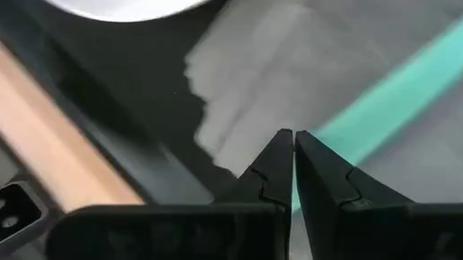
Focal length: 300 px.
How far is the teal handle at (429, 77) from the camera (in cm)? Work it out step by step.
True size ~ 1.5 cm
Edges: (413, 56), (441, 92)
Apparent size = sqrt((441 - 413)**2 + (92 - 56)**2) = 46 px
Depth = focal length * true size / apparent size = 300 * 1.5 / 46 = 9.8 cm
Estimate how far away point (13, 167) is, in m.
0.266
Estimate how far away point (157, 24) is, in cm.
14.9
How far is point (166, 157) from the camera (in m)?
0.172
